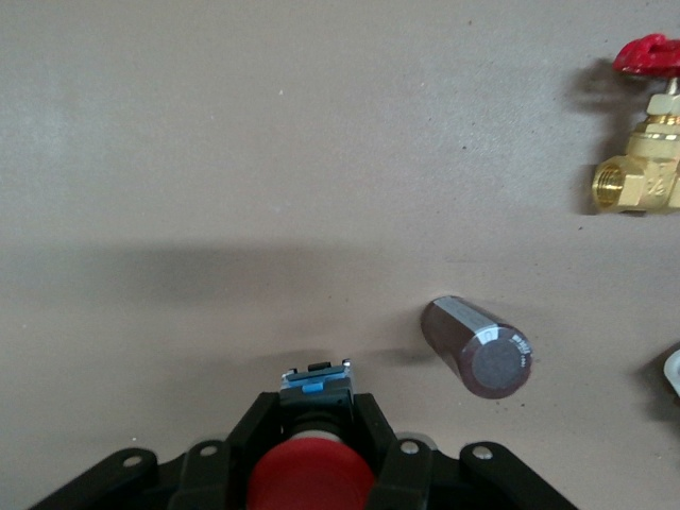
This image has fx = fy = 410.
Do you see a dark cylinder anywhere?
Yes

Range to the point at 356,189?
Depth: 20.4 cm.

Locate a red handwheel and estimate the distance from the camera (centimeters). (Use "can't see it" if it's out of view.)
650,57, 16.8 cm

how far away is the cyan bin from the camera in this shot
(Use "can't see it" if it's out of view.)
can't see it

